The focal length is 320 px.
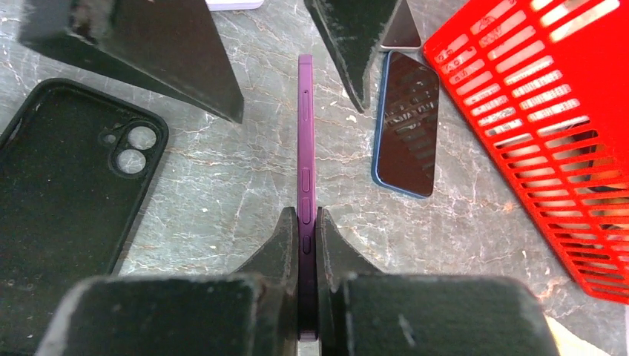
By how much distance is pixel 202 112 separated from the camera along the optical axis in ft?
0.770

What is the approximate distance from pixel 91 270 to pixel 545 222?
445mm

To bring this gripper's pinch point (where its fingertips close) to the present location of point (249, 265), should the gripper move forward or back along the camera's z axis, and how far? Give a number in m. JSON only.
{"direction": "back", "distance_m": 0.066}

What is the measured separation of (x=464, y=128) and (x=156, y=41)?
0.354 meters

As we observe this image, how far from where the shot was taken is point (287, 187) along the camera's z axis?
253mm

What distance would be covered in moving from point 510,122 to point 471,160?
5.8 centimetres

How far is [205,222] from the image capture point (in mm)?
220

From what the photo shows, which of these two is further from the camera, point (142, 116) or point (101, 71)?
point (142, 116)

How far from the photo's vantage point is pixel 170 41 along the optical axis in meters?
0.105

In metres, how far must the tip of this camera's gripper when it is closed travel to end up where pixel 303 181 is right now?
0.021

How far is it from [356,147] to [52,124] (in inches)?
8.72

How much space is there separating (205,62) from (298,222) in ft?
0.238

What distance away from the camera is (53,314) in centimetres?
17.3

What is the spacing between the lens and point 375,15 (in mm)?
82

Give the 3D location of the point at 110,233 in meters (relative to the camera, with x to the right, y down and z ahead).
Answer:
(-0.122, 0.033, 0.191)

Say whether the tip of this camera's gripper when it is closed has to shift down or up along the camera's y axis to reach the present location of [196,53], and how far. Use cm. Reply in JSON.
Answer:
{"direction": "up", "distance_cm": 6.5}

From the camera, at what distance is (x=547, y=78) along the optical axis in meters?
0.279

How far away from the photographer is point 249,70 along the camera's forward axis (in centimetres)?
26.0

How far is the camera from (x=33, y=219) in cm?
17.6

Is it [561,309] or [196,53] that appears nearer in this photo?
[196,53]

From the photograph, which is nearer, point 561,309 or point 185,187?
point 185,187

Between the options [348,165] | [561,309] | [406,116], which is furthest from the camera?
[561,309]

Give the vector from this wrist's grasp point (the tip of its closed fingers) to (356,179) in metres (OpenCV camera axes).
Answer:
(0.041, -0.017, 0.135)

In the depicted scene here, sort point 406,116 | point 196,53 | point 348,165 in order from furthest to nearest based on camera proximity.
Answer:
point 406,116
point 348,165
point 196,53

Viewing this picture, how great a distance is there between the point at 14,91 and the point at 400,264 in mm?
302

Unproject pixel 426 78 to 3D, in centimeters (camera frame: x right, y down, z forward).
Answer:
(12.2, -10.8, 34.2)

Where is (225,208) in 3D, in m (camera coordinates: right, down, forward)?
(-0.062, 0.022, 0.228)
